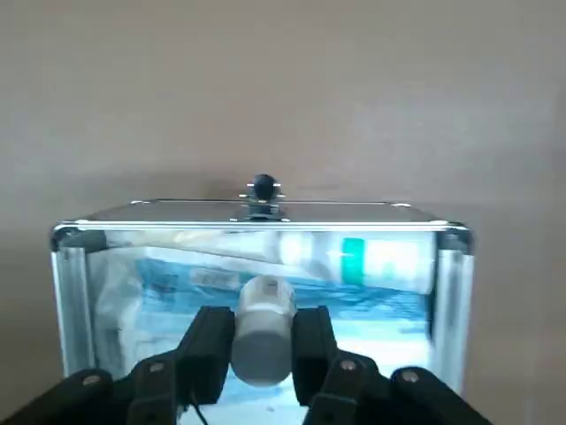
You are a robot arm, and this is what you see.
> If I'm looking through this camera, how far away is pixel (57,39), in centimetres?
29.5 centimetres.
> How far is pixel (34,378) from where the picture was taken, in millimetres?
343 millimetres.
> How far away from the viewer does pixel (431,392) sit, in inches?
3.4 inches.
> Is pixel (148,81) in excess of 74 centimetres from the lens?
No.
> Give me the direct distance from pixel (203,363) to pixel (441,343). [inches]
6.6 inches.
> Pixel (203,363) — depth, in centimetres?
10.3 centimetres.
